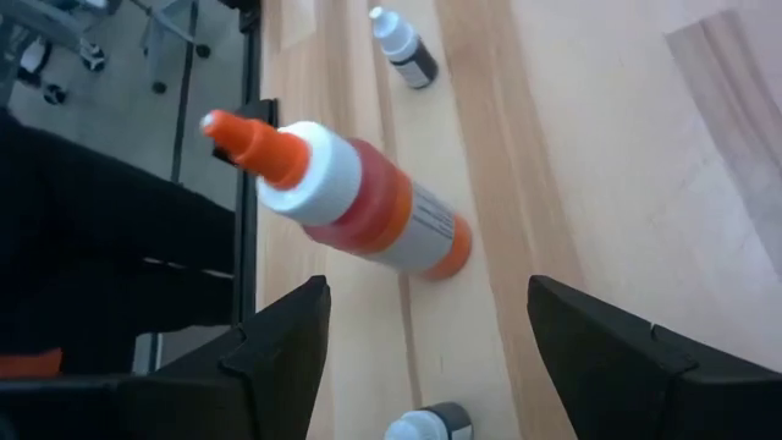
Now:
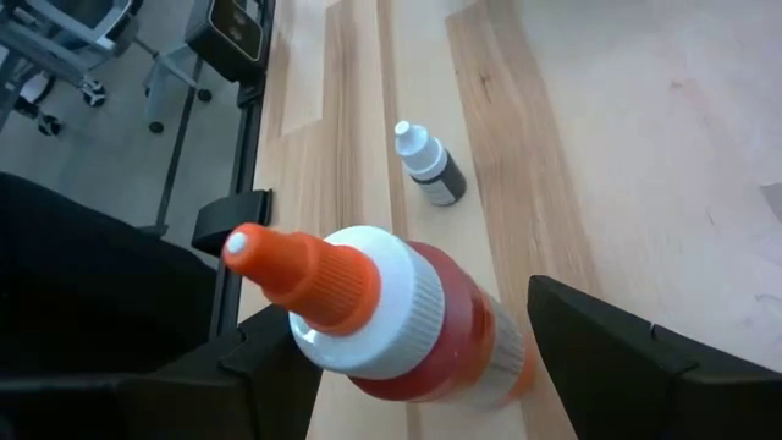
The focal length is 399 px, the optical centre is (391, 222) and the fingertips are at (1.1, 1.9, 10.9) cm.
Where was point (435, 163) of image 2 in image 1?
[407, 44]
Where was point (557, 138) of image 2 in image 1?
[513, 19]
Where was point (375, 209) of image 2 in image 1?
[365, 102]
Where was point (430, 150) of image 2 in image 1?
[402, 32]
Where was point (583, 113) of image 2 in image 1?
out of view
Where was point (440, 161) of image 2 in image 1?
[411, 43]
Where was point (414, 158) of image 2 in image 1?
[388, 39]
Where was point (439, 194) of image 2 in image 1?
[413, 76]
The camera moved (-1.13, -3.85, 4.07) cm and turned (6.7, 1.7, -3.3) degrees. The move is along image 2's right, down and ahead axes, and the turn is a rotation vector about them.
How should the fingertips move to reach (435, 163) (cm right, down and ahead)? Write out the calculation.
In image 1: (407, 44)
Lens distortion: small
With the camera's turn undone = (407, 44) rotated by (-6.7, -1.7, 3.3) degrees = (403, 98)
Parallax in y = 98 - 163 = -65 px
Pixels from centre = 98 - 222 = -124 px
Depth = (focal length × move down - pixels from centre × move ahead) / parallax = (399 × (-3.85) - (-124) × 4.07) / (-65) = (-1536.15 - (-504.68)) / (-65) = -1031.47 / (-65) = 15.9 cm
Right of the camera = (x - centre x) × depth / focal length = (435 - 391) × 15.9 / 399 = 1.8 cm
Down from the camera = (y - centre y) × depth / focal length = (163 - 222) × 15.9 / 399 = -2.4 cm
Offset = (right, down, depth) - fingertips = (1.8, -2.4, 15.9) - (1.1, 1.9, 10.9) = (0.7, -4.3, 5.0) cm
Between the fingers? no
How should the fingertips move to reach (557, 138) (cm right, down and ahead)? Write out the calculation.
In image 1: (513, 19)
Lens distortion: small
With the camera's turn undone = (513, 19) rotated by (-6.7, -1.7, 3.3) degrees = (504, 83)
Parallax in y = 83 - 138 = -55 px
Pixels from centre = 83 - 222 = -139 px
Depth = (focal length × move down - pixels from centre × move ahead) / parallax = (399 × (-3.85) - (-139) × 4.07) / (-55) = (-1536.15 - (-565.73)) / (-55) = -970.42 / (-55) = 17.6 cm
Right of the camera = (x - centre x) × depth / focal length = (557 - 391) × 17.6 / 399 = 7.3 cm
Down from the camera = (y - centre y) × depth / focal length = (138 - 222) × 17.6 / 399 = -3.7 cm
Offset = (right, down, depth) - fingertips = (7.3, -3.7, 17.6) - (1.1, 1.9, 10.9) = (6.2, -5.6, 6.7) cm
Between the fingers? no
